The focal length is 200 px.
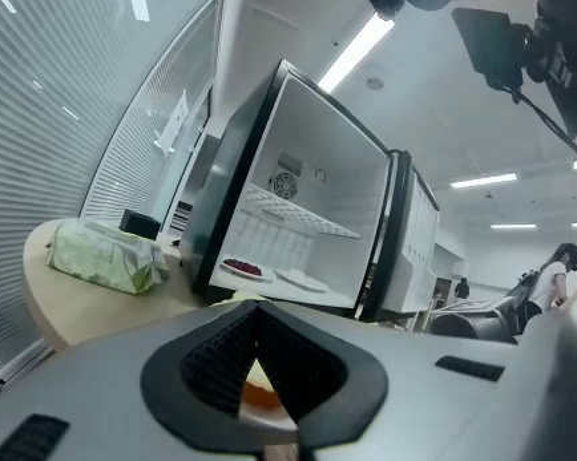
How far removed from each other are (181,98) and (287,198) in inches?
53.71

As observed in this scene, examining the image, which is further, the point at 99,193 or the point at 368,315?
the point at 99,193

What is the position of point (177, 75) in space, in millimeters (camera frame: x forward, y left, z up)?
(964, 713, 1029)

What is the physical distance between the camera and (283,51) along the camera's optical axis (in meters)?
2.20

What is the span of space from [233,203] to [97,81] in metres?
0.74

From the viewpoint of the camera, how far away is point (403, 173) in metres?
0.52

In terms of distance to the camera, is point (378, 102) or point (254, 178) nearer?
point (254, 178)

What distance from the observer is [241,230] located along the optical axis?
0.54 m

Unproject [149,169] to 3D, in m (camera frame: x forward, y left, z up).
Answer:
(1.220, 1.021, 0.437)

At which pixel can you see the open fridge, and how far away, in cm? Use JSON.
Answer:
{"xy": [289, 227], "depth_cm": 62.6}

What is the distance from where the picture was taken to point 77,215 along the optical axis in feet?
1.92

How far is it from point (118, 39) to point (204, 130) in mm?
2453

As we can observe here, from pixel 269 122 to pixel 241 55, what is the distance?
2964 mm

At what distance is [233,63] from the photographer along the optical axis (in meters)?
2.14

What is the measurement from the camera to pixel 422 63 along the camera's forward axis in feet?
6.30

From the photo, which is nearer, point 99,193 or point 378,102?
point 99,193

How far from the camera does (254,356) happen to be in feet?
0.36

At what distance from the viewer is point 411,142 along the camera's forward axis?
10.821 ft
